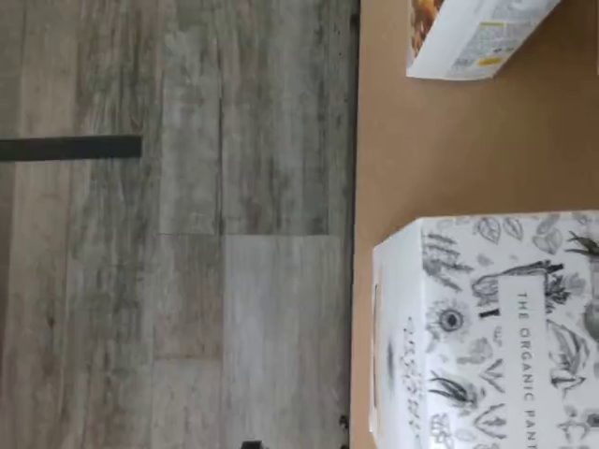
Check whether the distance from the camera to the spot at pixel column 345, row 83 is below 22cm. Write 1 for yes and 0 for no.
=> 0
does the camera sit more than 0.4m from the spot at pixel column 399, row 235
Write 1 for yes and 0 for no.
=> 0
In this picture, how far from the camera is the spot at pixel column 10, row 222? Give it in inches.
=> about 17.8in
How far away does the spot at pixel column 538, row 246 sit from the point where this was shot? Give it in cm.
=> about 18.7cm
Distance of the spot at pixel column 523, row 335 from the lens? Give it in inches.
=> about 7.2in
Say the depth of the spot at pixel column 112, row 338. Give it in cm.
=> about 44.2cm
